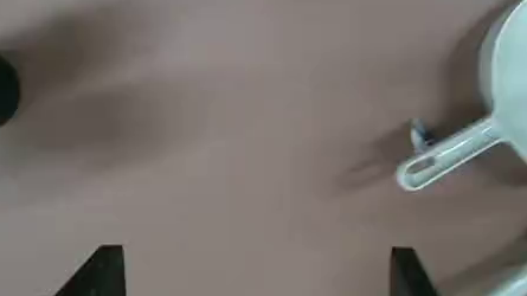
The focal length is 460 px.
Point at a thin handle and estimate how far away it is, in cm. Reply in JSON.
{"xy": [452, 152], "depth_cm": 48.6}
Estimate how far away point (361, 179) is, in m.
0.56
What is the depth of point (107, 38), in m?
0.55
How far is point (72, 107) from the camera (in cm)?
56.0
